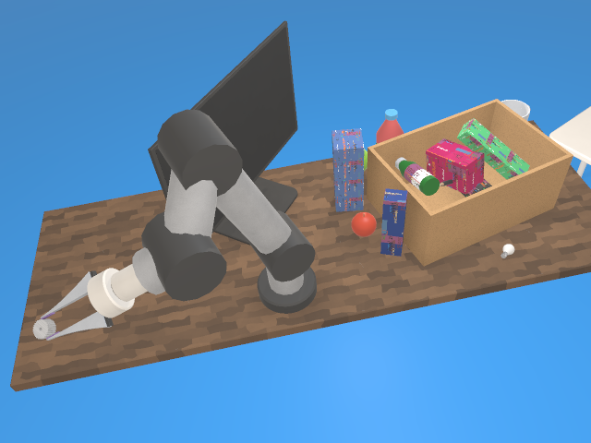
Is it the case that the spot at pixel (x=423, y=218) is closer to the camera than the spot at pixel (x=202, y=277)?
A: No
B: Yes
A: No
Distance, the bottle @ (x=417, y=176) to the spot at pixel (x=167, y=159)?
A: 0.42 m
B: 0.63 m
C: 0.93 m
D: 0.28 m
B: 0.63 m
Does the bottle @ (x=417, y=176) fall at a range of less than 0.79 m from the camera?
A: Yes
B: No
B: No
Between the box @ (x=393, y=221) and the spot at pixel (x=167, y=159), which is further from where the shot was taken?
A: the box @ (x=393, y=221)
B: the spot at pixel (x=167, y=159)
A: the box @ (x=393, y=221)
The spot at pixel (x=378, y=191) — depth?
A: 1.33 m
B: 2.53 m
A: 1.33 m
